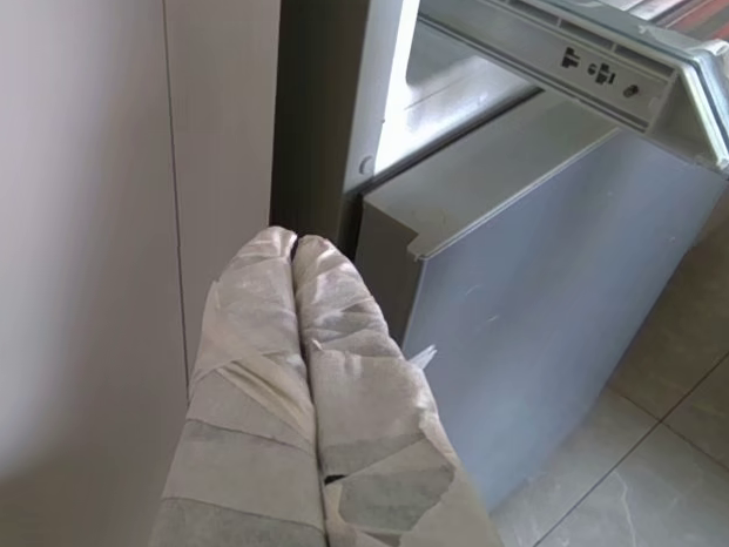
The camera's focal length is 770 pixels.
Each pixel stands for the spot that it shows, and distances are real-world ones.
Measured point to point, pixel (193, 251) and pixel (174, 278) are 1.8 centimetres apart.
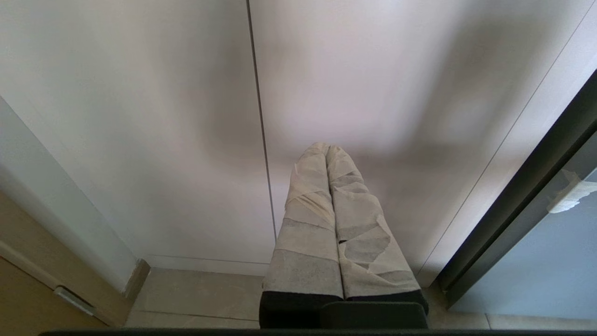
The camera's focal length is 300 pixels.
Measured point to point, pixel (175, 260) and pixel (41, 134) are 59.0 centimetres apart.
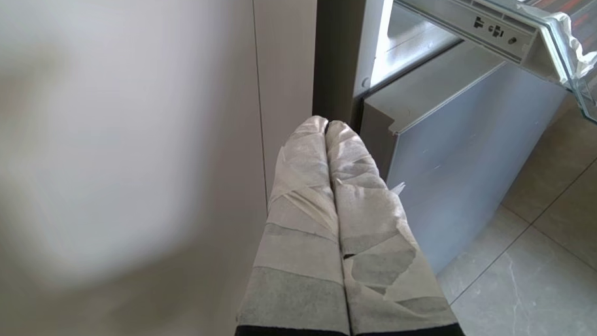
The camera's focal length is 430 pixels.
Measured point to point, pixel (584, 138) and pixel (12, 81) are 174.5 centimetres apart.
